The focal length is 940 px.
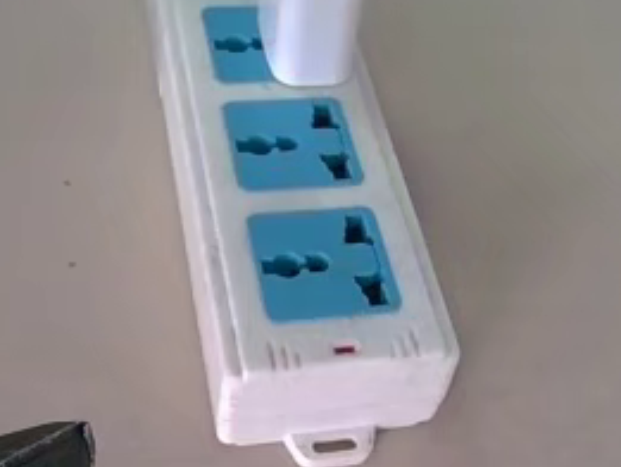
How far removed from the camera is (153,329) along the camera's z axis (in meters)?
0.249

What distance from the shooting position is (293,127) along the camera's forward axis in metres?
0.261

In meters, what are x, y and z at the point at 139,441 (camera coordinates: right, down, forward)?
(-0.042, 0.052, 0.228)

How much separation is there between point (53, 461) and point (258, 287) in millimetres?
137

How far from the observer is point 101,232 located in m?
0.267

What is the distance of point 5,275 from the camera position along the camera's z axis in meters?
0.251

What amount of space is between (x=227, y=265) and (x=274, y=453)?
0.049m

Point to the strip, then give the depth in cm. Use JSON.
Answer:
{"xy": [308, 239], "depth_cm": 23.7}

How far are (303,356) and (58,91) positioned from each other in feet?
0.453

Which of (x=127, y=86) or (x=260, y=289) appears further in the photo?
(x=127, y=86)

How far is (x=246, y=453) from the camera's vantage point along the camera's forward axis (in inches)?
9.08

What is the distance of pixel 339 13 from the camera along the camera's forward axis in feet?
0.848

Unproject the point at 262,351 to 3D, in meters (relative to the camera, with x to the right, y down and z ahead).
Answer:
(-0.011, 0.027, 0.213)

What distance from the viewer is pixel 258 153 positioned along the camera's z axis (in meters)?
0.259

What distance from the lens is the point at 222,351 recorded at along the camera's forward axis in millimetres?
215

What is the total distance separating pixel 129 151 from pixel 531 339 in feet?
0.433
